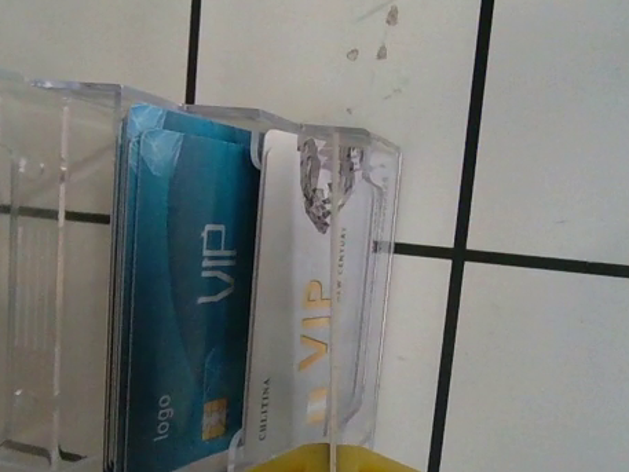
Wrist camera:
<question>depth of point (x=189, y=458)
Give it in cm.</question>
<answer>14.0 centimetres, roughly.</answer>
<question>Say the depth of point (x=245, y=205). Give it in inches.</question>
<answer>The depth is 5.8 inches.</answer>
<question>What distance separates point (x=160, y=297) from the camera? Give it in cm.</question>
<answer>It's roughly 13.0 centimetres from the lens.</answer>
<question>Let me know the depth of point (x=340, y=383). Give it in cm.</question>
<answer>Depth: 17.2 centimetres.</answer>
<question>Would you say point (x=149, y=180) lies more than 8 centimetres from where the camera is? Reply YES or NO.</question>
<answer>YES</answer>
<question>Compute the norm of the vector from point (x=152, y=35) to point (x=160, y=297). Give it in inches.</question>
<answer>Close to 4.6 inches.</answer>
